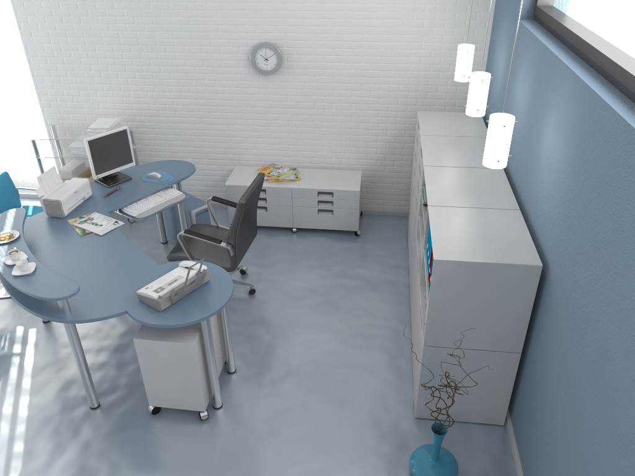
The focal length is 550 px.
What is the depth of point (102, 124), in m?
5.074
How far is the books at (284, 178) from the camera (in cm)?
513.7
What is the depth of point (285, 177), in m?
5.113
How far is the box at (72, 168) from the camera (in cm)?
535.2
